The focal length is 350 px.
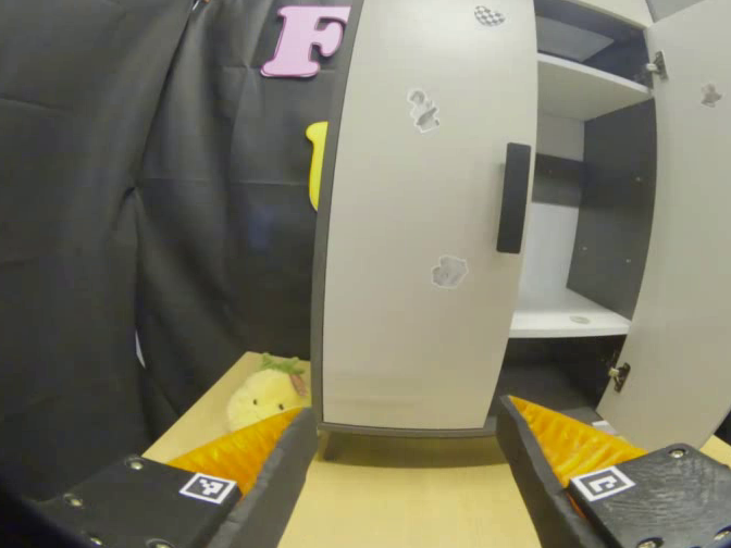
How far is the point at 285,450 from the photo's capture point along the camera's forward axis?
11.4 centimetres

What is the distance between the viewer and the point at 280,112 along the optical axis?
2.834 feet

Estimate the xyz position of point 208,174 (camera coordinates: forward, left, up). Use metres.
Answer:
(0.894, 0.462, 0.310)

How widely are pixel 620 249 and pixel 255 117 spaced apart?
0.987m

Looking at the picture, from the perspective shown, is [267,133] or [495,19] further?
[267,133]

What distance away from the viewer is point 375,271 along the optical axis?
433 millimetres

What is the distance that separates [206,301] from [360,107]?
2.815ft

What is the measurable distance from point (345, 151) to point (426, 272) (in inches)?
7.81

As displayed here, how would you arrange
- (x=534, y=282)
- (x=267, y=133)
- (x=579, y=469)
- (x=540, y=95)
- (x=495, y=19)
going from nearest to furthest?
(x=579, y=469)
(x=495, y=19)
(x=540, y=95)
(x=534, y=282)
(x=267, y=133)

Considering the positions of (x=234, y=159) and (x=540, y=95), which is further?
(x=234, y=159)

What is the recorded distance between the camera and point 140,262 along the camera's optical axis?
90.2 centimetres

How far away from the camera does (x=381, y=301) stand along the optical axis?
0.444m

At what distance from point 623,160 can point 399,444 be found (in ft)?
2.623

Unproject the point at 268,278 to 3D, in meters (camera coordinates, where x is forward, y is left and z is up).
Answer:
(0.992, 0.285, -0.021)

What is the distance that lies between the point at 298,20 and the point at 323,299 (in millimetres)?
997

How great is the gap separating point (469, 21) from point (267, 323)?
99.8 centimetres

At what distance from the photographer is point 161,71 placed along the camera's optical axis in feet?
2.480

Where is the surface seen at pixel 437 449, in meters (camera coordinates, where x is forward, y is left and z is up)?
(0.645, -0.140, -0.430)

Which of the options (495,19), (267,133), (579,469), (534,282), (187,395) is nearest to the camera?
(579,469)

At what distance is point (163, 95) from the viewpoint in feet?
2.655

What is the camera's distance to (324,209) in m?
0.415

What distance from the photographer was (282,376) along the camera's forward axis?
606 mm
